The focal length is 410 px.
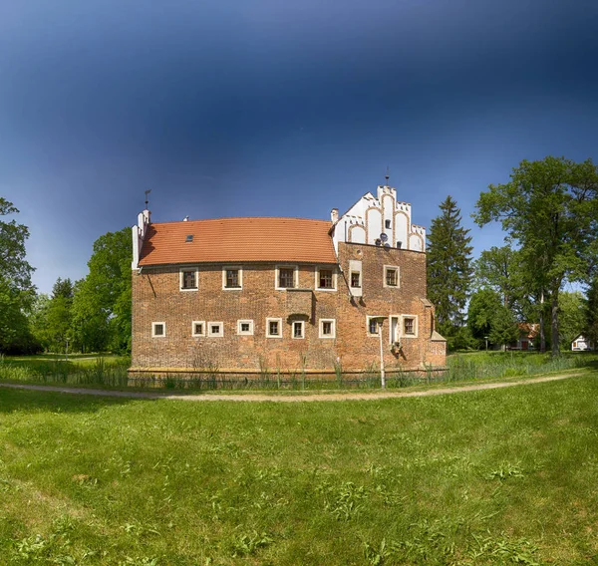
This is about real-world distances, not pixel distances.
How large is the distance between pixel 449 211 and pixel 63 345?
48500 millimetres

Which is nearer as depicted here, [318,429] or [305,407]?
[318,429]

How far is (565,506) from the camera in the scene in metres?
5.52

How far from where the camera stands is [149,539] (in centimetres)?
486

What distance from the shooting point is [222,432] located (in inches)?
332

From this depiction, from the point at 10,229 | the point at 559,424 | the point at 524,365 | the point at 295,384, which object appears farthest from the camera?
the point at 10,229

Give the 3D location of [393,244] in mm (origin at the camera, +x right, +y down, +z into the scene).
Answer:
(6194, -2523, 27109)

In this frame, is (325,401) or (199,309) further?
(199,309)

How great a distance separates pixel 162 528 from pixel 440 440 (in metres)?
5.39

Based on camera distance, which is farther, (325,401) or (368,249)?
(368,249)

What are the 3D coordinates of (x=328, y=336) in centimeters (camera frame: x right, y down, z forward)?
(177, 320, 2475)

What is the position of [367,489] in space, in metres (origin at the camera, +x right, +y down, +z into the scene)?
(1.00, 3.03, 6.05)

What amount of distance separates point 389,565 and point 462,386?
12.6 m

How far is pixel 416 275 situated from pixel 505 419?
63.7 ft

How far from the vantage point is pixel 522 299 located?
47.1 meters

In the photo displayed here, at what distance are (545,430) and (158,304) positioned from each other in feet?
72.9

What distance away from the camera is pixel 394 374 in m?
25.3

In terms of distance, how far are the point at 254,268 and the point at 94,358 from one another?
23478 millimetres

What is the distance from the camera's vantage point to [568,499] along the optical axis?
5660 mm

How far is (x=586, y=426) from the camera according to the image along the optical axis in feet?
26.6

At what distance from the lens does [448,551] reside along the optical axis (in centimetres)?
477

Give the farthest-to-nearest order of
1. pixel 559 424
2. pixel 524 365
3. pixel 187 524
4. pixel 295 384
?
pixel 524 365 > pixel 295 384 > pixel 559 424 > pixel 187 524

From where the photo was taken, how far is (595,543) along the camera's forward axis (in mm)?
4805
